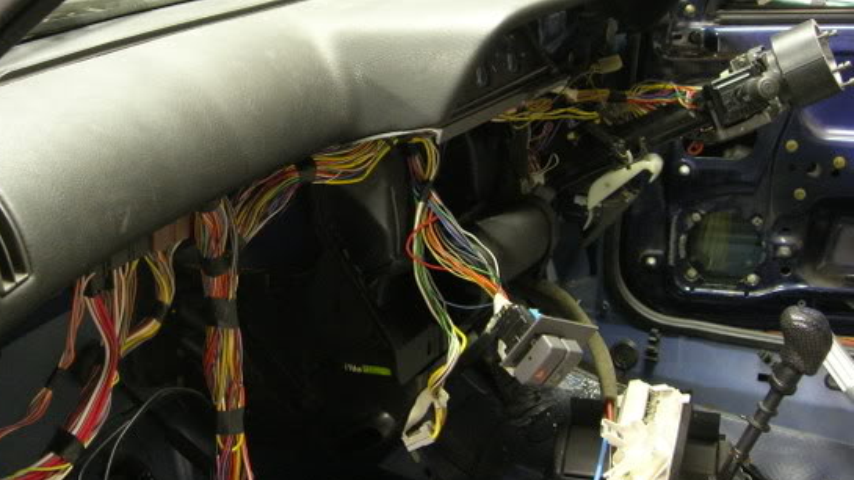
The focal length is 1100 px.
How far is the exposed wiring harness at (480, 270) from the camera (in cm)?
125.0
